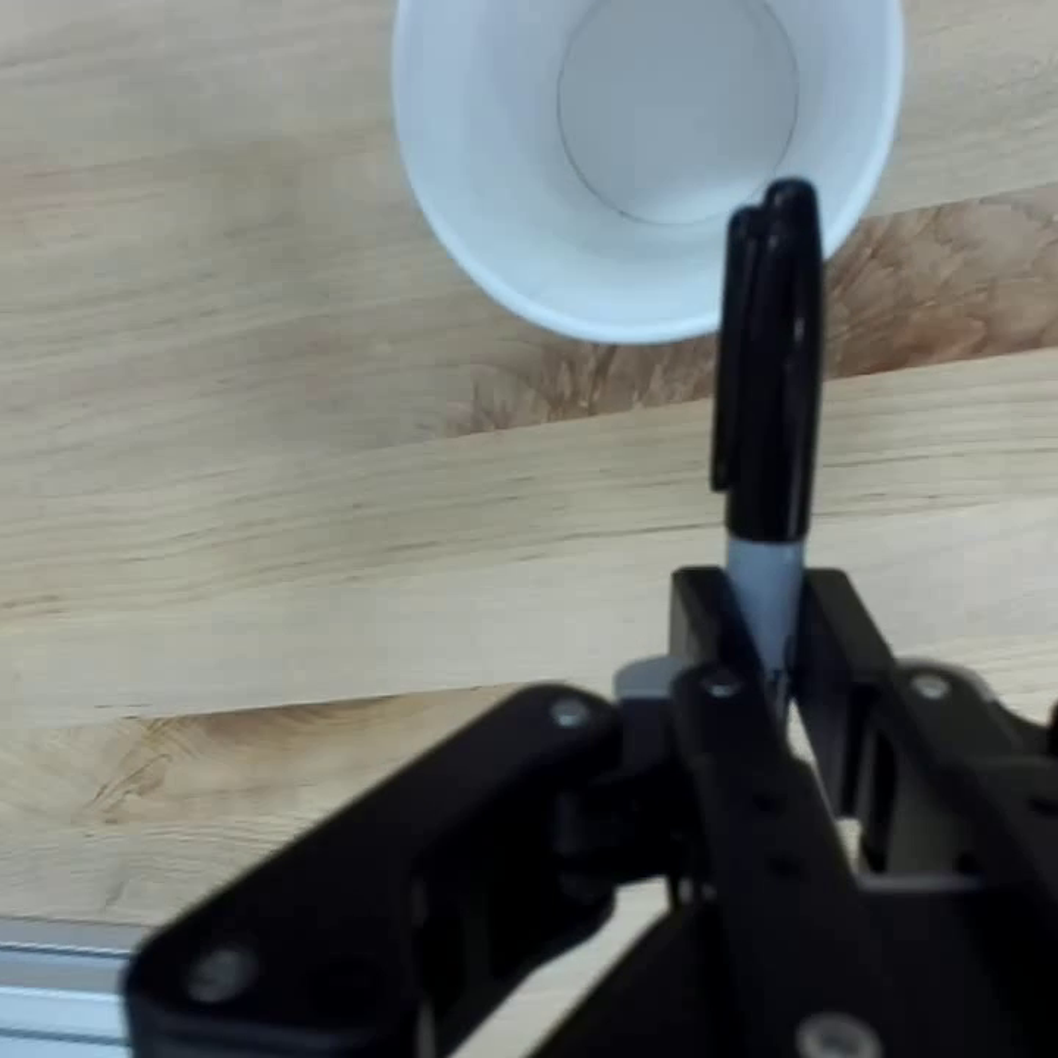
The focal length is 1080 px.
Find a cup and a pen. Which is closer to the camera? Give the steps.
Cup: pixel (606, 119), depth ≈ 28.0 cm
Pen: pixel (770, 365), depth ≈ 14.9 cm
Depths: 14.9 < 28.0
Answer: pen
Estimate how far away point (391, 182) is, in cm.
30.2
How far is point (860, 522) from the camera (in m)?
0.32
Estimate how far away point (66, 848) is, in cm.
40.9
